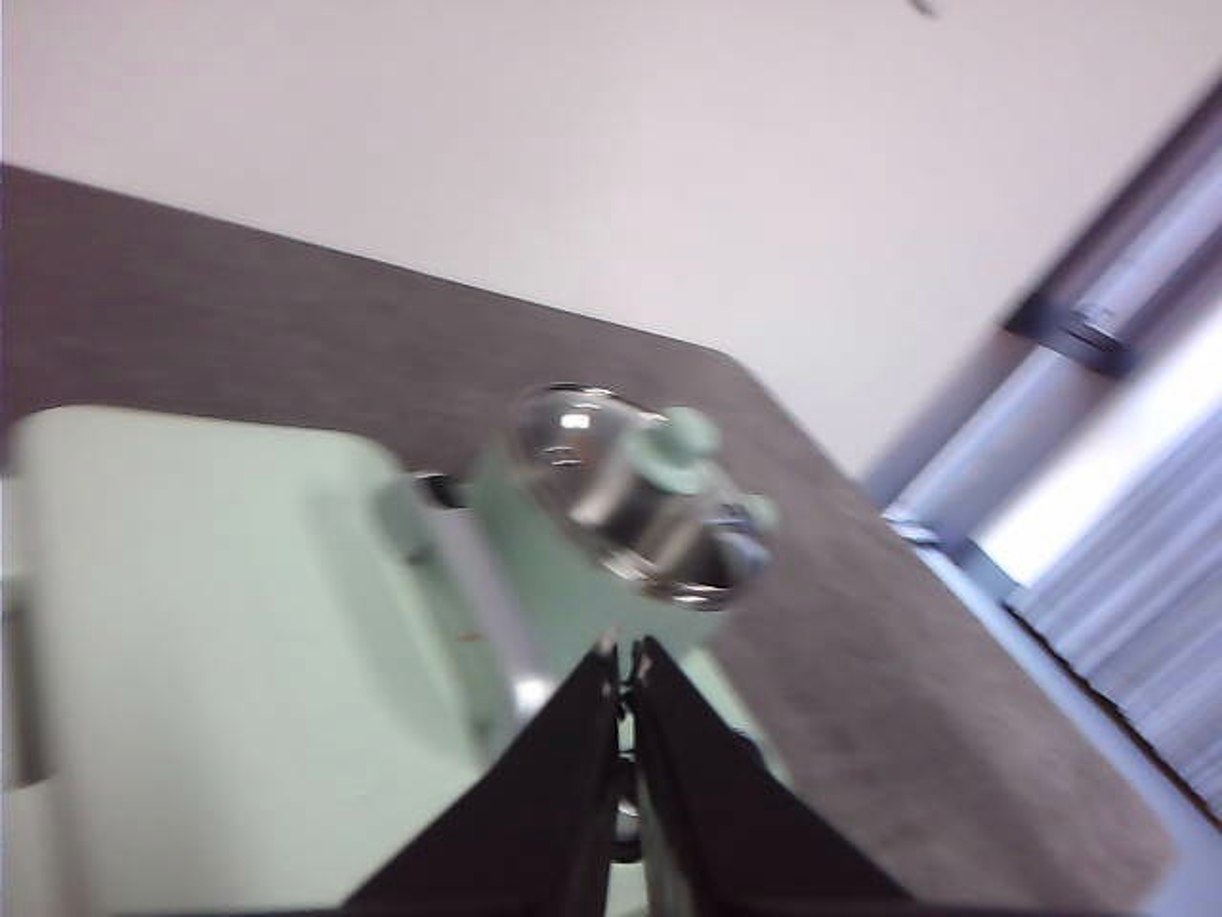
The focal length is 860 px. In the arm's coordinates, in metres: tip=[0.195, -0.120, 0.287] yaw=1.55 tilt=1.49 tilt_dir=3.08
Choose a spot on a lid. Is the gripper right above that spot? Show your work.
Lid: pixel (631, 482)
Where the gripper would land: below the image
Error right in the image ≈ 0.057 m
Error up in the image ≈ 0.287 m
Image right, in the arm's axes = (cos(yaw), sin(yaw)) = (cos(1.55), sin(1.55)) = (0.021, 1.000)
Image up, in the arm's axes = (-sin(yaw), cos(yaw)) = (-1.000, 0.021)
Move = error right × image right + error up × image up = 0.057 × (0.021, 1.000) + 0.287 × (-1.000, 0.021) = (-0.286, 0.063) m
Goal = tip + move = (0.195, -0.120) + (-0.286, 0.063) = (-0.091, -0.057) m
Distance to move = √((-0.286)² + 0.063²) = 0.293 m
Lined up (within 0.02 m)? 0.293 ≥ 0.02, so no
